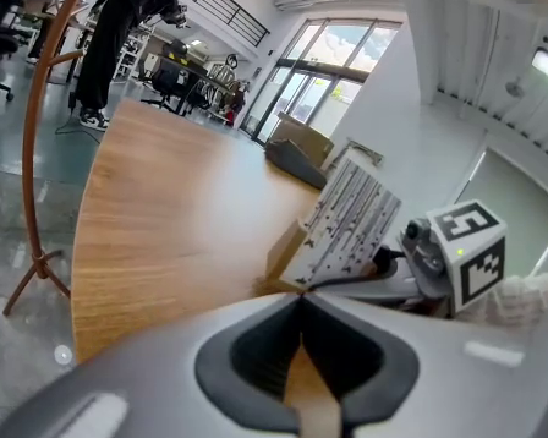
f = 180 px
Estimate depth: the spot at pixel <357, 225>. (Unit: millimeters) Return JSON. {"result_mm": 167}
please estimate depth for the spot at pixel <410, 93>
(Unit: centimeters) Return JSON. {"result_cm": 216.0}
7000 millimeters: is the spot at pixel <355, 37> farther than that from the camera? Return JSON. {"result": false}
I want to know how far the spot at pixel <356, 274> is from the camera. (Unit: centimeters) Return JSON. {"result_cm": 17.5}
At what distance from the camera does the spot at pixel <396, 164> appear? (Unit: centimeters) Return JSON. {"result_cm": 240.3}
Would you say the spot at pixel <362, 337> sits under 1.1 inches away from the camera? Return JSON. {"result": false}
